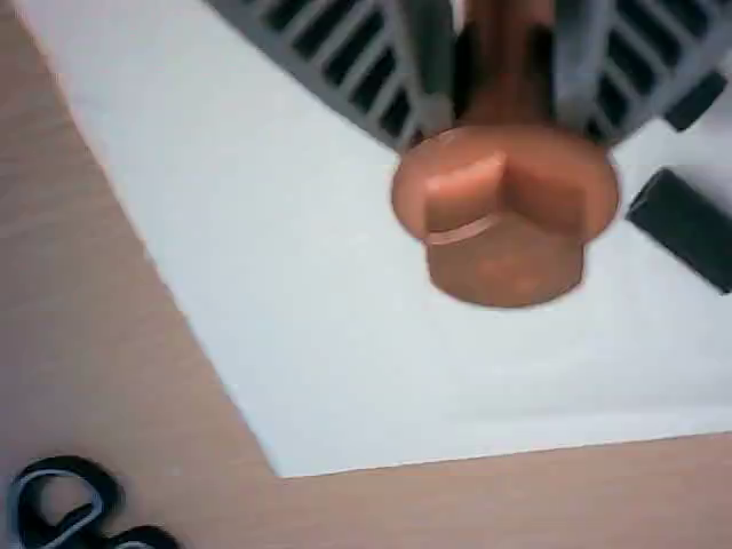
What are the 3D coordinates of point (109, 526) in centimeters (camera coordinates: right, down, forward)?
(-10.0, 10.6, 21.4)

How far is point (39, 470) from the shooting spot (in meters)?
0.211

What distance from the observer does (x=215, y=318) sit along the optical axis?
0.805 feet

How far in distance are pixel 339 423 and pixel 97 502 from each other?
10.6cm

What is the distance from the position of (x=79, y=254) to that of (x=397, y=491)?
0.191 m

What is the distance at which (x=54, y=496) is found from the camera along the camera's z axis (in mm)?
213

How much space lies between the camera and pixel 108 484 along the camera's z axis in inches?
8.57

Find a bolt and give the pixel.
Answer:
(503,217)

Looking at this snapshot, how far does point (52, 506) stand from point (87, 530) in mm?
18

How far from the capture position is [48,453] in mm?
217

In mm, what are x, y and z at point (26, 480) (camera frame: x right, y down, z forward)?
(-131, 85, 208)

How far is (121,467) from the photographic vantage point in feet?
0.737

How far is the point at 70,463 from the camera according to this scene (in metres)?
0.216

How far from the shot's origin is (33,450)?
8.49 inches
